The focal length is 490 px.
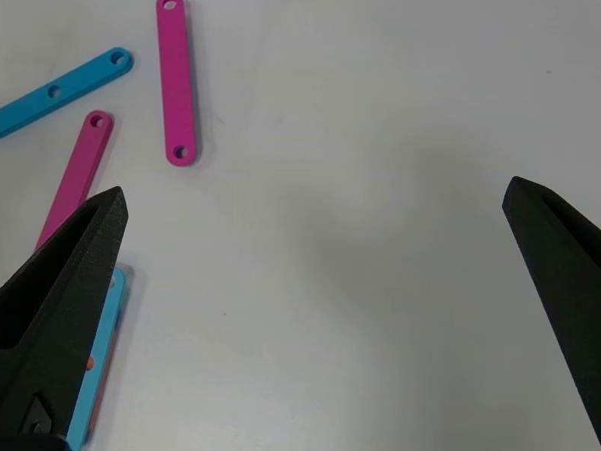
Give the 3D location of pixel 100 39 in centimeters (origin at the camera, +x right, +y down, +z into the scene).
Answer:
(-14.8, -13.7, 35.3)

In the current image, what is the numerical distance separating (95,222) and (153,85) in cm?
26.6

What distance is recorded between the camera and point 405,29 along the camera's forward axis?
342 millimetres

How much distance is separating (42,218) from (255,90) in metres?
0.170

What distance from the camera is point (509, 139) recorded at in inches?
12.70

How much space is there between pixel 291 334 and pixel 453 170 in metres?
0.146

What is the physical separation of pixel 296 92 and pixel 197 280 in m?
0.143

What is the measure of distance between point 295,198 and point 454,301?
0.117 meters

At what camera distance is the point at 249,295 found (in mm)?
309

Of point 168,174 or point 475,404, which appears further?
point 168,174

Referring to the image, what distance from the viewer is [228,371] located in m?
0.299

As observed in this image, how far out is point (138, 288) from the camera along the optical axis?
0.313 meters

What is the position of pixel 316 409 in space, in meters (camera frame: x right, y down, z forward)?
(0.009, 0.108, 0.292)

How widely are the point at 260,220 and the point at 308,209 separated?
0.032 meters

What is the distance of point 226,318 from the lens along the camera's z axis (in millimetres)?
306

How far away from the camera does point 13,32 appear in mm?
359

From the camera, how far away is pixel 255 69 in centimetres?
34.1

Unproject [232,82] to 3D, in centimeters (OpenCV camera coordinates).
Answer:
(-4.8, -10.0, 34.0)

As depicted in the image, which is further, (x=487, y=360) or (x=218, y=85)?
(x=218, y=85)

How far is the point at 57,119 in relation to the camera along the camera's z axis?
34.2 cm
